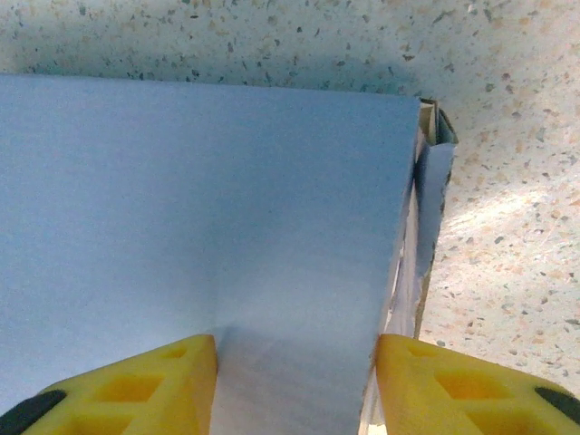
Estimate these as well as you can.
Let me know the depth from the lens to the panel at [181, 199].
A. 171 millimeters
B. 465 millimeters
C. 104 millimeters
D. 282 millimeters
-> C
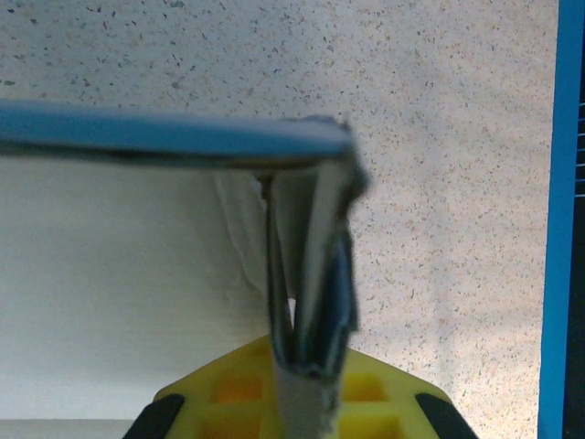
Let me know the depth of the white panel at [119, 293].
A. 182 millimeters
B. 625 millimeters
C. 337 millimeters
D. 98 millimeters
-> A
